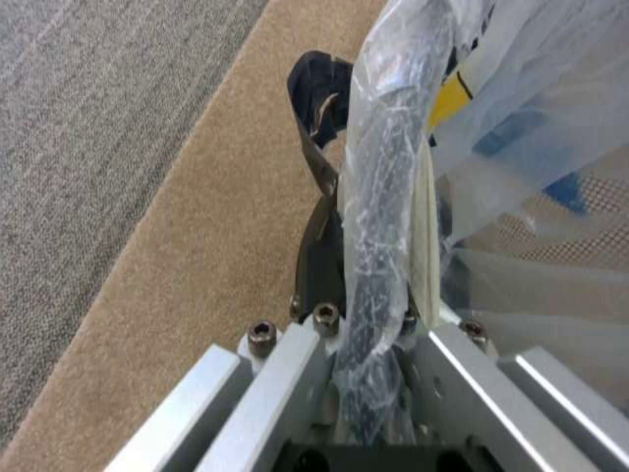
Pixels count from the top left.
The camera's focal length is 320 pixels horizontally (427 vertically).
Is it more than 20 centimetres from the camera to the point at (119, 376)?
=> Yes.
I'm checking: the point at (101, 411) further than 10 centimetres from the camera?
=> Yes.
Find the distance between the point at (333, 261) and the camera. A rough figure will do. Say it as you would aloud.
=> Eleven centimetres.
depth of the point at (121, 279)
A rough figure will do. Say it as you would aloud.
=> Thirty-four centimetres.
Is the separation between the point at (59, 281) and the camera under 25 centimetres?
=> No.
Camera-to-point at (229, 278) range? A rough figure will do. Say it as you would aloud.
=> Thirty-five centimetres.
